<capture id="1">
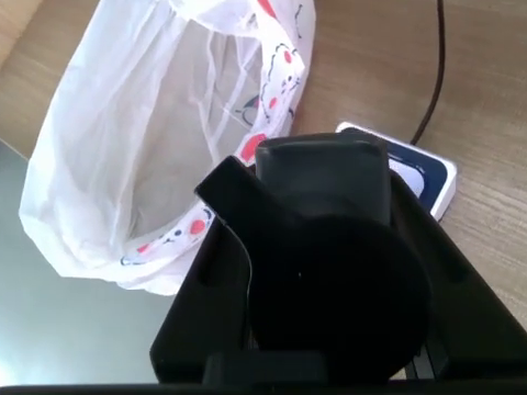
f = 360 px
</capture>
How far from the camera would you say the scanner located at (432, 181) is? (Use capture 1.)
The camera's distance to the scanner located at (432, 181) comes out to 0.236 m.
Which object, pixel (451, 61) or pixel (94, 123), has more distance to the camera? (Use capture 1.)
Seen from the camera, of pixel (451, 61) and pixel (94, 123) the further one is pixel (94, 123).
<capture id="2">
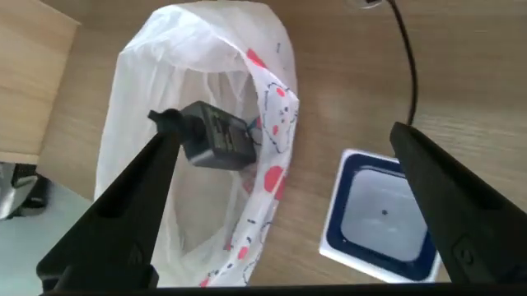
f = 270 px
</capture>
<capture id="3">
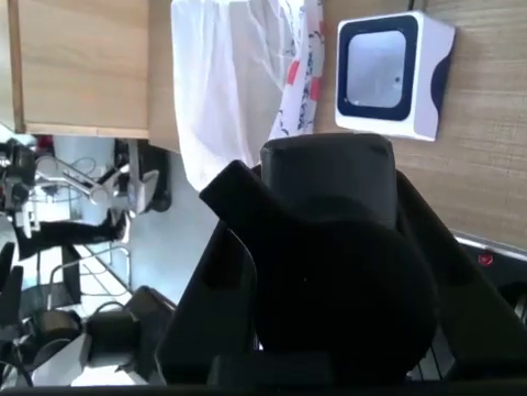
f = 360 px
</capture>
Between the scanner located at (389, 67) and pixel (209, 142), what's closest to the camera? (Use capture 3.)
Looking at the scanner located at (389, 67) and pixel (209, 142), the camera sits closer to the scanner located at (389, 67).
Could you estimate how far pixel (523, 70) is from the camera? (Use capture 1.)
From the lens, pixel (523, 70) is about 0.293 m away.
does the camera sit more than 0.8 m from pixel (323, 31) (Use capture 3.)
nope
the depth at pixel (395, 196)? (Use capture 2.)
Relative to the camera, pixel (395, 196) sits at a depth of 0.223 m.
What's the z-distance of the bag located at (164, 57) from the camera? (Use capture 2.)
The range from the camera to the bag located at (164, 57) is 0.345 m.
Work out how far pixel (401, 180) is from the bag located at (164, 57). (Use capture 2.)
The vector from pixel (401, 180) to the bag located at (164, 57) has a length of 0.305 m.
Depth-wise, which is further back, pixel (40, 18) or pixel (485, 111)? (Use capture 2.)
When pixel (40, 18) and pixel (485, 111) are compared by camera distance, the farther is pixel (40, 18).
